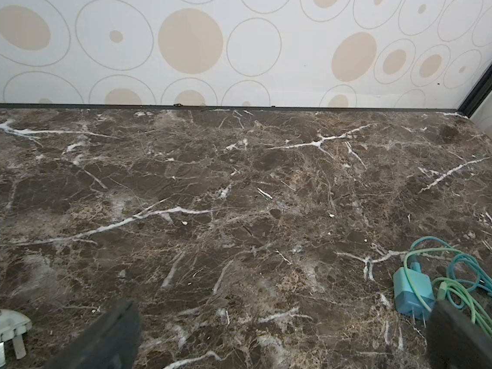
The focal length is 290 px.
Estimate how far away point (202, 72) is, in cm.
53.1
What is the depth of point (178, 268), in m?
0.323
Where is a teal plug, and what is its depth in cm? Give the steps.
Location: (407, 303)
Opposite edges: (394, 296), (431, 287)
Size in the image = √((431 - 394)² + (296 - 287)²) = 38 px
Actual size ≈ 4.8 cm
Depth = focal length · actual size / size in the image = 290 · 4.8 / 38 = 36.6 cm
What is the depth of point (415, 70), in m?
0.702
